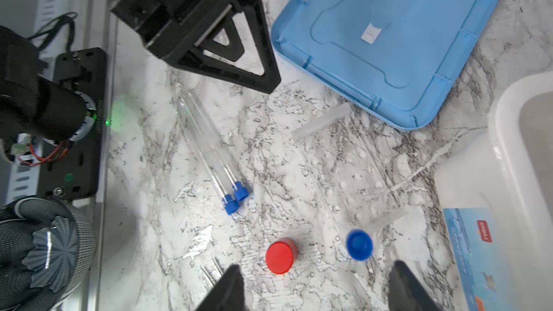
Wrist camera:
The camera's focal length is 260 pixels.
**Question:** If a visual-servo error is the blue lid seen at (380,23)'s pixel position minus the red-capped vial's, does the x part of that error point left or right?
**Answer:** Right

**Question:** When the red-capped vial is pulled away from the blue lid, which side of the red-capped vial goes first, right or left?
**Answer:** Left

